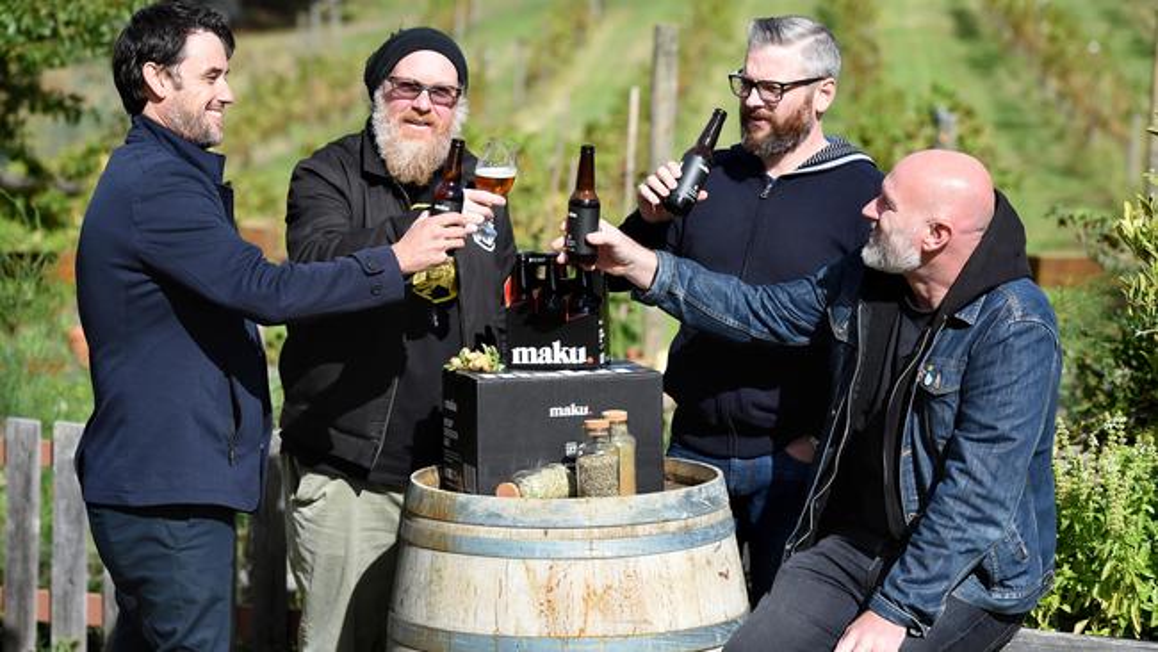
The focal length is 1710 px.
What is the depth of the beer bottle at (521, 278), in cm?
425.8
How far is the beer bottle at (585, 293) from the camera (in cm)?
431.2
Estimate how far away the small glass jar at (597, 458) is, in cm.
397.7
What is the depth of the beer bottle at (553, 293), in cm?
427.0
